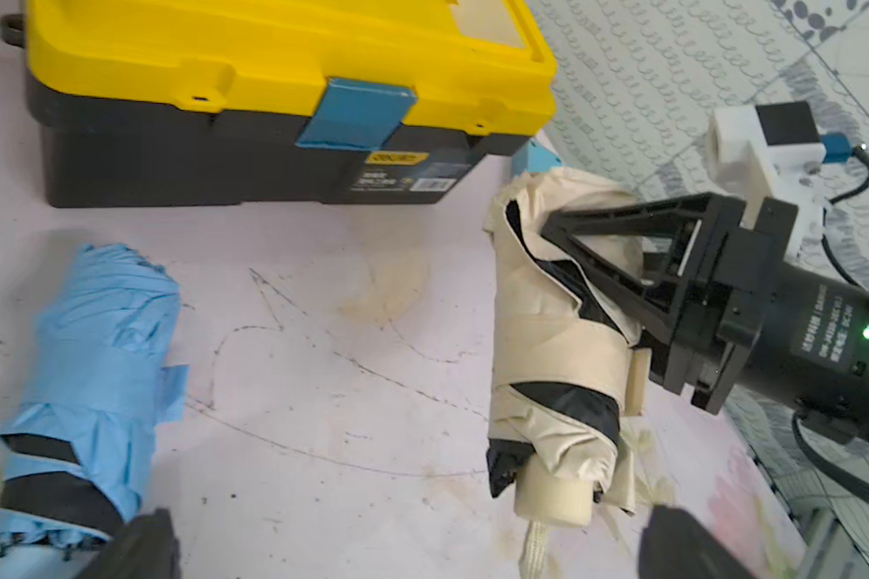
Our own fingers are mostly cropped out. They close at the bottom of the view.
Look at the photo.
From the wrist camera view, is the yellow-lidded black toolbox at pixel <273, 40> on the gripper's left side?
Yes.
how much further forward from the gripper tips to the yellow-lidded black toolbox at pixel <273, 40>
About 26.1 centimeters.
